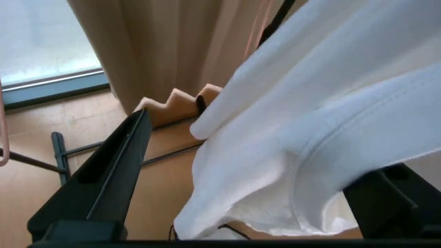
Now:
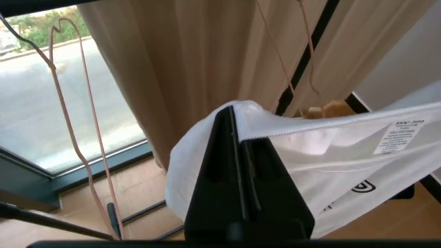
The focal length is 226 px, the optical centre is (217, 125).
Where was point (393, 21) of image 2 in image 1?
out of view
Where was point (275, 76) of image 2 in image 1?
[260, 19]
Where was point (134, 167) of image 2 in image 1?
[87, 98]
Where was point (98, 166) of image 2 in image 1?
[46, 89]
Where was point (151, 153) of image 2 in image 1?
[108, 86]
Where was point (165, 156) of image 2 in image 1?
[121, 88]
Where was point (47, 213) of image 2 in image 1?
out of view
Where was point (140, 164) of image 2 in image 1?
[95, 96]
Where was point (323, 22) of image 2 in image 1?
out of view
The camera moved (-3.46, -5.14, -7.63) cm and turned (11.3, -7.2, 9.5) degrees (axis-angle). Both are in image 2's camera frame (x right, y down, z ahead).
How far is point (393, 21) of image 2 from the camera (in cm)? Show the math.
Match in image 1: out of view, so can't triangulate
Estimated depth ~ 100.8 cm
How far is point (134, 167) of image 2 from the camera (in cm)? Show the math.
Match in image 1: (87, 98)
Lens distortion: small
With the camera's turn undone = (87, 98) rotated by (-11.3, 7.2, -9.5) degrees = (123, 161)
Shift in x = 123 - 134 = -11 px
Pixels from centre = 123 - 217 = -94 px
Depth = (focal length * move right - pixels from centre * move ahead) / shift = (226 * (-3.46) - (-94) * (-7.63)) / (-11) = (-781.96 - 717.22) / (-11) = -1499.18 / (-11) = 136.3 cm
